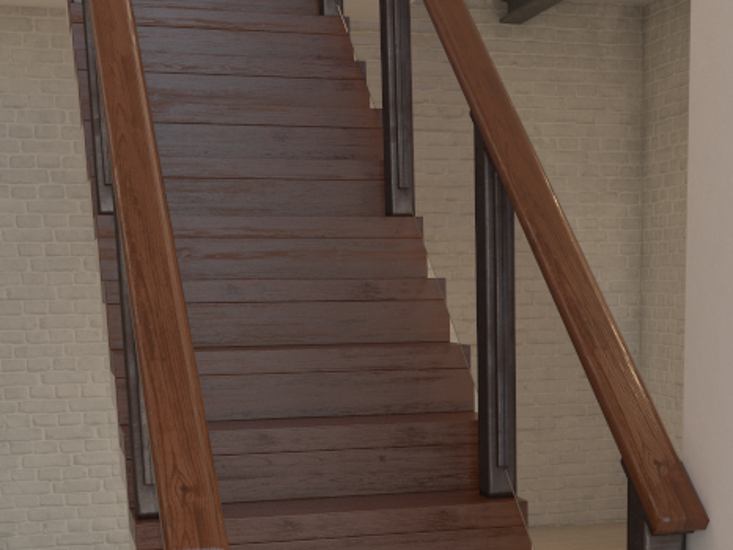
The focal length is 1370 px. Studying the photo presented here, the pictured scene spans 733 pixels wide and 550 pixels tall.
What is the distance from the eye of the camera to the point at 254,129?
4.89 meters

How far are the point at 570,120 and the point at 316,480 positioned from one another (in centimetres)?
504

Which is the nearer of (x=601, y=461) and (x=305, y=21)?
(x=601, y=461)

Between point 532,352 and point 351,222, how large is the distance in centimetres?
125

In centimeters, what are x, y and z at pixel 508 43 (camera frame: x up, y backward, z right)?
(127, -822, 82)

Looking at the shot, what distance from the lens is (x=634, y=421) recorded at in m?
2.69

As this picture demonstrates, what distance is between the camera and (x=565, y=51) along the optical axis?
8.30m

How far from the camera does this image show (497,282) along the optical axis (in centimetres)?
355

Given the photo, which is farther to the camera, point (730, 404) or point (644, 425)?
point (644, 425)

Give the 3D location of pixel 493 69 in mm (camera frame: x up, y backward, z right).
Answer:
(515, -3745, 333)

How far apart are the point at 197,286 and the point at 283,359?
0.37m

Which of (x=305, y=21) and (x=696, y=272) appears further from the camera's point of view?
(x=305, y=21)

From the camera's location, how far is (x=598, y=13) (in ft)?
27.4

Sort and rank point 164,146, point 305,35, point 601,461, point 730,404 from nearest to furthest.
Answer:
point 730,404 → point 601,461 → point 164,146 → point 305,35

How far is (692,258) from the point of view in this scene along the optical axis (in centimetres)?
260

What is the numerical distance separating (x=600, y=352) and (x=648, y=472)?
353mm

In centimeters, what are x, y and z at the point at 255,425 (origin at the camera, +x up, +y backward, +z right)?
(-40, -372, -30)

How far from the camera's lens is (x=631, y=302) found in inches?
330

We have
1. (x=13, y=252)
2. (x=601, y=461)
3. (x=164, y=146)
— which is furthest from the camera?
(x=13, y=252)

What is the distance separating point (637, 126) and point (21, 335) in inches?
146

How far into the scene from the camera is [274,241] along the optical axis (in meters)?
4.39

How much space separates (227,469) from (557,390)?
95 cm

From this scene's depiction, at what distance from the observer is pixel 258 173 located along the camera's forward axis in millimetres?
4634
